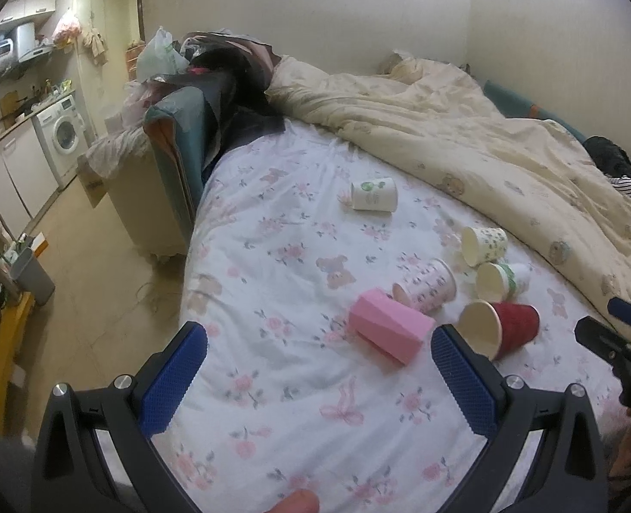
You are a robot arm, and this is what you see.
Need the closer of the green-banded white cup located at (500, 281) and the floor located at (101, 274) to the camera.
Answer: green-banded white cup
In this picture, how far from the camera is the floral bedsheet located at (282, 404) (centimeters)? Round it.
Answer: 26
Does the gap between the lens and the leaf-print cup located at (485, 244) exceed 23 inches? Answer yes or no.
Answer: No
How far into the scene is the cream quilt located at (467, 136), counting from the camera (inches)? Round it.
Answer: 27
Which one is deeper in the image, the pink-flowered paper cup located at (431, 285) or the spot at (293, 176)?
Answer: spot at (293, 176)
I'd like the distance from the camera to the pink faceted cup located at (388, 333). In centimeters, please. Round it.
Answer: 29
